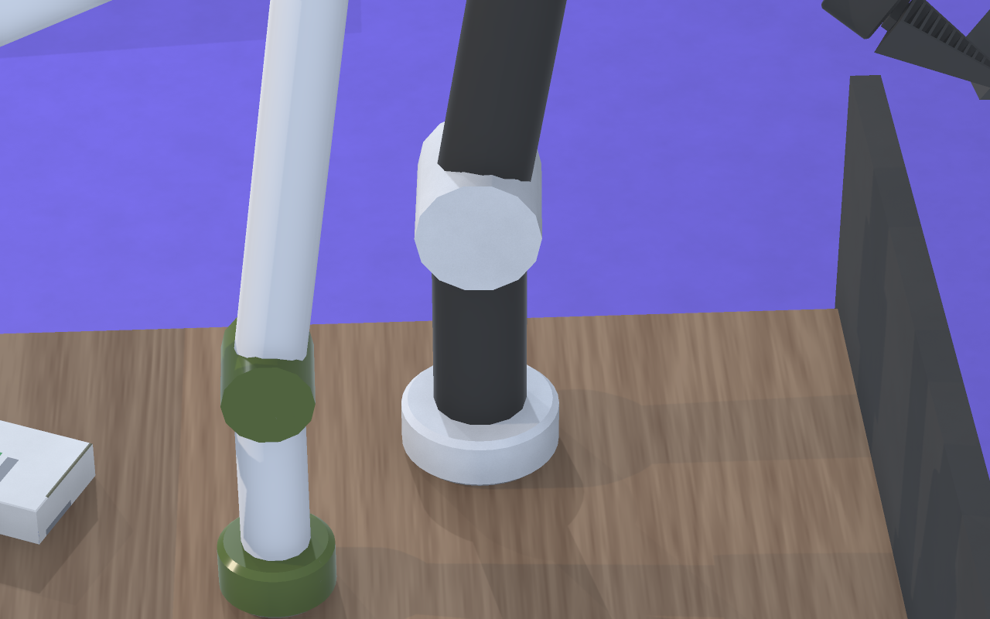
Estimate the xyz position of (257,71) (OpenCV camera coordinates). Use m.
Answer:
(-0.273, -0.273, 3.974)

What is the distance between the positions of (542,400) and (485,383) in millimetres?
55

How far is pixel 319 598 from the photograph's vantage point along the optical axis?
6.794ft

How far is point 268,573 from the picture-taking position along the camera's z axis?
2049 mm

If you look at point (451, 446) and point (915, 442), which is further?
point (451, 446)

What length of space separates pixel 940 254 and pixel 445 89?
62.8cm

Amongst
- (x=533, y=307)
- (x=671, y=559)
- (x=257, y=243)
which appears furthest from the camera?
(x=533, y=307)

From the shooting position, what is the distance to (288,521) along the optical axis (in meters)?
2.044

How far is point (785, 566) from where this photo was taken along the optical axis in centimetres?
210.7

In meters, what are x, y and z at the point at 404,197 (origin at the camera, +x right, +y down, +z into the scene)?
(-0.099, -0.122, 3.757)

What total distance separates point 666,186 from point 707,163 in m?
0.065

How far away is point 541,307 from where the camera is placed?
358.6cm

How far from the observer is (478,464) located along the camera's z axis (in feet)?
7.084

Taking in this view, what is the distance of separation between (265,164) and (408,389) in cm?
32.9

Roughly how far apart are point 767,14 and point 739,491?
1.972 m

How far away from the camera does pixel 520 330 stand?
2.145 meters

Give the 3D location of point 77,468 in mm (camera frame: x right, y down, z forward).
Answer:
(-260, 99, 2154)

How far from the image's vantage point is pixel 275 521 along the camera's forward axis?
2041mm

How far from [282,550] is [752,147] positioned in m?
1.860

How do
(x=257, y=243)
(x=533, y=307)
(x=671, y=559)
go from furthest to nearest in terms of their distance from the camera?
1. (x=533, y=307)
2. (x=671, y=559)
3. (x=257, y=243)

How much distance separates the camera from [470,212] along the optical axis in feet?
6.762
